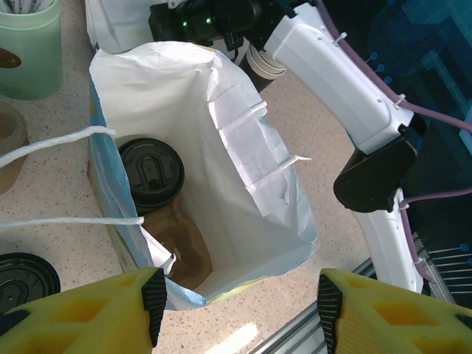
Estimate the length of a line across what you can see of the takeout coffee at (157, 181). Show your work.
Actual span ~ 8.6 cm
Endpoints: (143, 138), (166, 205)
Apparent span = sqrt((166 - 143)**2 + (205 - 138)**2) = 71 px
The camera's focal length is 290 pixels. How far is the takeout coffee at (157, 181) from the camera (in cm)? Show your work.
Distance = focal length * actual span / apparent span = 290 * 8.6 / 71 = 35.1 cm
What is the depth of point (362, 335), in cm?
6.1
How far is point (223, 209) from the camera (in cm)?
35.3
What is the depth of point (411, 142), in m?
0.298
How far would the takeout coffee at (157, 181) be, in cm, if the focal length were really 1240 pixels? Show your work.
Distance = focal length * actual span / apparent span = 1240 * 8.6 / 71 = 150.2 cm
